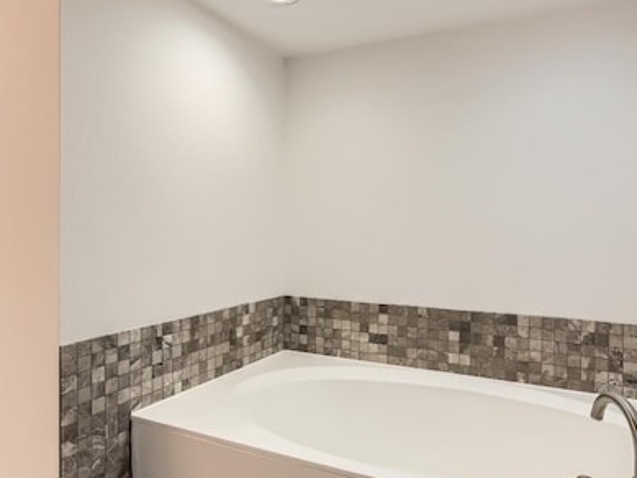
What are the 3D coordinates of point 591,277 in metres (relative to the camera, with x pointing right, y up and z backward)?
(1.15, -0.16, -1.94)

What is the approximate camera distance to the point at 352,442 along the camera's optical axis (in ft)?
7.04

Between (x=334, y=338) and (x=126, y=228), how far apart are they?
4.06 feet

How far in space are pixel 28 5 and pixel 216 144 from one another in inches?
32.9

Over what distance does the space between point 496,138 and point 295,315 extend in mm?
1385

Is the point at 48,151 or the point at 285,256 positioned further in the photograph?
the point at 285,256

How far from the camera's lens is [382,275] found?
7.81 ft

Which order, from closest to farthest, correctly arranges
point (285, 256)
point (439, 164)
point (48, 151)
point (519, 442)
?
point (48, 151)
point (519, 442)
point (439, 164)
point (285, 256)

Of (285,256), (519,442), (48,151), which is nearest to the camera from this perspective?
(48,151)

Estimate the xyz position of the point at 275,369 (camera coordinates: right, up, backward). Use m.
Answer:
(-0.20, -0.64, -2.30)

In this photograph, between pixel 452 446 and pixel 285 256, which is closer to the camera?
pixel 452 446

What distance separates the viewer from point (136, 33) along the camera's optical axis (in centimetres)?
176

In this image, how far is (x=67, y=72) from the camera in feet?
4.99

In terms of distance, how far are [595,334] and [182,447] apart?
168 centimetres

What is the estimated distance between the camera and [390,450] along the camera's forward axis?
6.90ft

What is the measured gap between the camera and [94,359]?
63.4 inches

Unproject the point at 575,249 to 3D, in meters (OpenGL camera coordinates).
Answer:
(1.10, -0.05, -1.96)

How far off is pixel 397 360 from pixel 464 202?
0.85 m

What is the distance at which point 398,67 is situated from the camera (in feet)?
7.61

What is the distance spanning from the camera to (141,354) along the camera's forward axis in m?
1.78

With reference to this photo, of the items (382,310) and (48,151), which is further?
(382,310)

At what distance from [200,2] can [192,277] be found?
118 centimetres

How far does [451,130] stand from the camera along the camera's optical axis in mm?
2201
